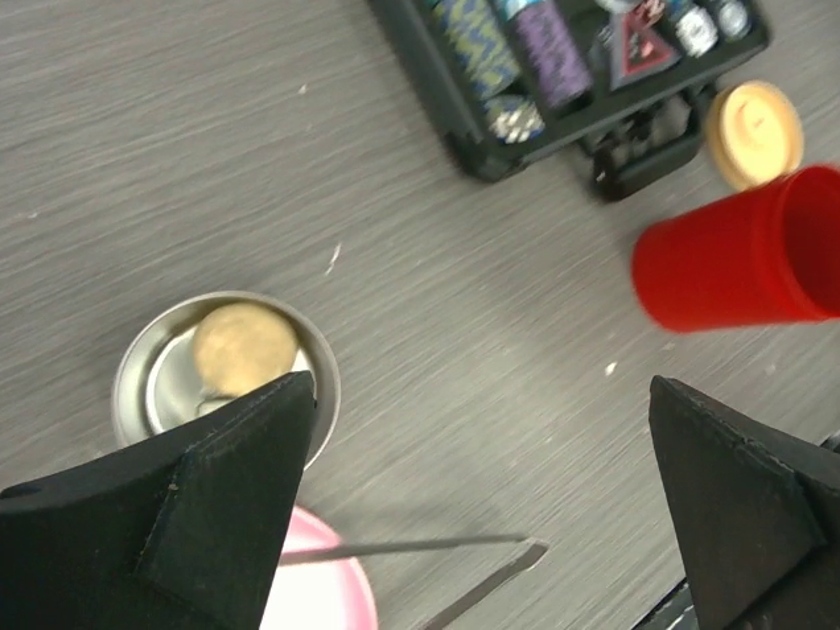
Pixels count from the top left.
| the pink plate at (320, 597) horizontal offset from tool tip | Left: 10.8cm |
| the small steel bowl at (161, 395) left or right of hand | Left |
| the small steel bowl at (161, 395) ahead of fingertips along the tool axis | 10.2cm |
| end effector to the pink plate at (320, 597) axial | 1.5cm |
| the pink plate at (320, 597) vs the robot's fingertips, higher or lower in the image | Lower |
